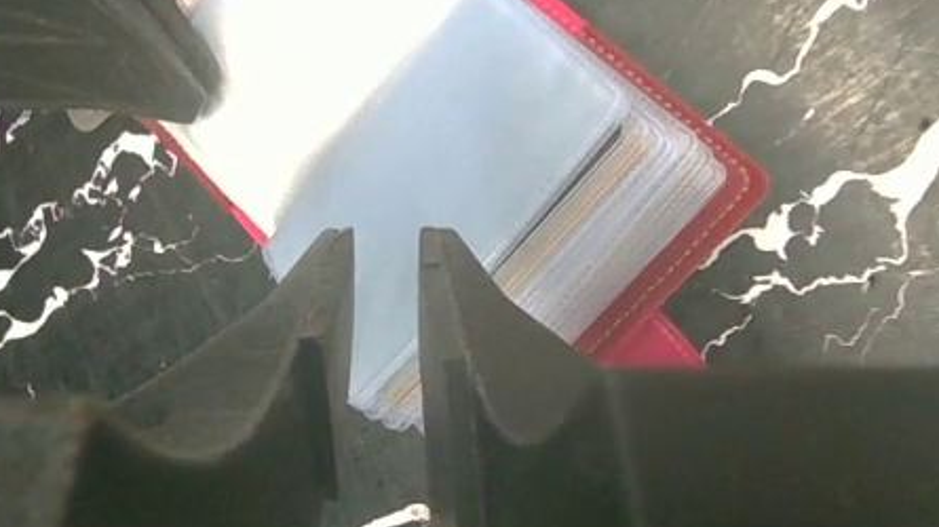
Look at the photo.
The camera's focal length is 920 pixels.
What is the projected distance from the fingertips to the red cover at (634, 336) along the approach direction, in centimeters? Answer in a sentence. In the gripper's forward direction, the gap from the tips to the red cover at (634, 336) measures 2.0 centimeters.
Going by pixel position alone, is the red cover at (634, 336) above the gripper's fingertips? No.
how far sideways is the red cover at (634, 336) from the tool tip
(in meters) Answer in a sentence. The side offset from the fingertips to the red cover at (634, 336) works out to 0.059 meters right.
